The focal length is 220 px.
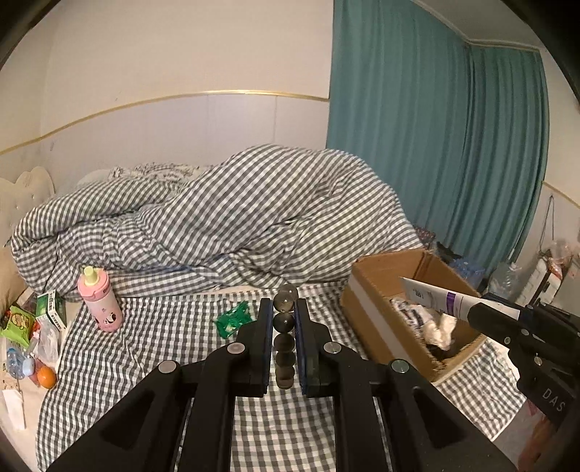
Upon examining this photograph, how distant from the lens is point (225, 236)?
0.50 m

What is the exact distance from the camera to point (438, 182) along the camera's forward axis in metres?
1.65

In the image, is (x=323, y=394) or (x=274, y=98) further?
(x=274, y=98)

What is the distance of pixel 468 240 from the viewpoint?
1.70 meters

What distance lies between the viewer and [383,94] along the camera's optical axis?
1.17m

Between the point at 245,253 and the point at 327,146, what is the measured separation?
1.09 meters

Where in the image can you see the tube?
(435, 296)

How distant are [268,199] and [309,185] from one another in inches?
4.33

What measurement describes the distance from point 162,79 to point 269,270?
3.984 ft

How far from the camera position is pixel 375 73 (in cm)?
107.2

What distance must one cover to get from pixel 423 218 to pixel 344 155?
1.72 metres

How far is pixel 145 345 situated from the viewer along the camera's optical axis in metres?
0.37

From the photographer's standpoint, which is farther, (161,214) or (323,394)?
(161,214)

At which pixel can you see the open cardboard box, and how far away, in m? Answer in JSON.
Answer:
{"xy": [377, 268], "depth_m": 0.452}

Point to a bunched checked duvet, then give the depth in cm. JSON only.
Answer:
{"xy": [225, 218], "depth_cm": 46.8}

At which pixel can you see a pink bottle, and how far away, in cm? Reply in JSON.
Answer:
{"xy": [100, 301], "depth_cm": 34.7}

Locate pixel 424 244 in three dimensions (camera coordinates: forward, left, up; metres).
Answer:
(1.766, -1.326, 0.044)

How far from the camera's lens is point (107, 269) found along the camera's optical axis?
0.44m

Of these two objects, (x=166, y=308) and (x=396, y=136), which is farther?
(x=396, y=136)

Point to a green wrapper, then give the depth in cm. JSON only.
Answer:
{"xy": [232, 319], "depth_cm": 43.8}

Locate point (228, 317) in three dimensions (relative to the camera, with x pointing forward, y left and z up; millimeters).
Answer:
(451, 113, -145)

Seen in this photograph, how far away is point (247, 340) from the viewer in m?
0.09
